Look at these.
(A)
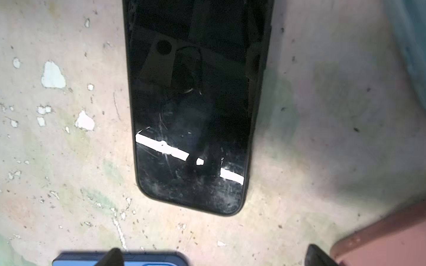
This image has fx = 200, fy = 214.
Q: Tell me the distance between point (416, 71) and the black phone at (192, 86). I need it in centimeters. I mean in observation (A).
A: 10.5 cm
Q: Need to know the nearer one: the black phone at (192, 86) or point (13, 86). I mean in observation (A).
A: The black phone at (192, 86)
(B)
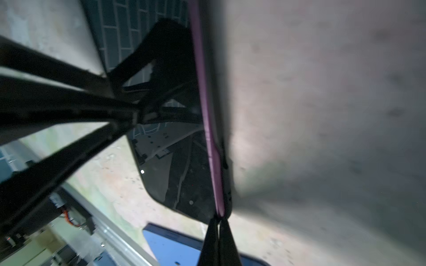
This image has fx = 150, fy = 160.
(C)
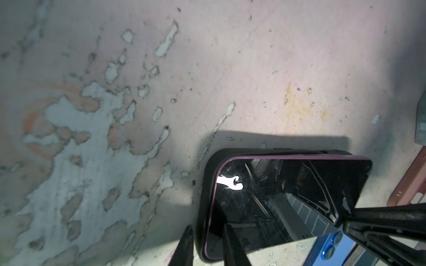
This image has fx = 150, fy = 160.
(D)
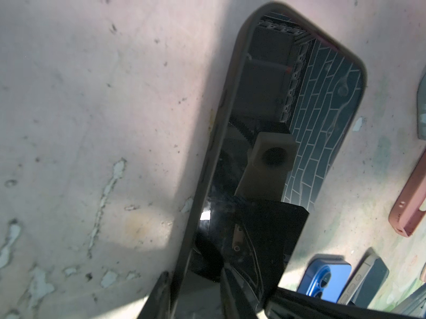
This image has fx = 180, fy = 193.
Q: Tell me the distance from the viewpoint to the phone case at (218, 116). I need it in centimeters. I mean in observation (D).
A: 8.6 cm
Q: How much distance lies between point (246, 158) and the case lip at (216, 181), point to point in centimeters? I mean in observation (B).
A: 2.2 cm
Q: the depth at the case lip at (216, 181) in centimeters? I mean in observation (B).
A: 8.0 cm
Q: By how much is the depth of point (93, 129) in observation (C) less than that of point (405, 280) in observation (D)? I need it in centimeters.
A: 30.2 cm
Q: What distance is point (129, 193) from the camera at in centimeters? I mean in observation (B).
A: 14.7 cm
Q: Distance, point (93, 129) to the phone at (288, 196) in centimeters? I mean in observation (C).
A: 11.9 cm
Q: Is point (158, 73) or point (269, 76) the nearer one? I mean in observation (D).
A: Point (158, 73)
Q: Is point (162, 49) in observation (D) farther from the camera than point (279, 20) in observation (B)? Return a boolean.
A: True
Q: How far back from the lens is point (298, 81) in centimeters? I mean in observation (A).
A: 10.5 cm
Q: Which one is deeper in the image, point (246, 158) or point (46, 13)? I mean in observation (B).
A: Point (46, 13)
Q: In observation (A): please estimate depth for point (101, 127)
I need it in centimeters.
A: 14.2 cm
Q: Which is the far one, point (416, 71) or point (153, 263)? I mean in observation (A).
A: Point (153, 263)
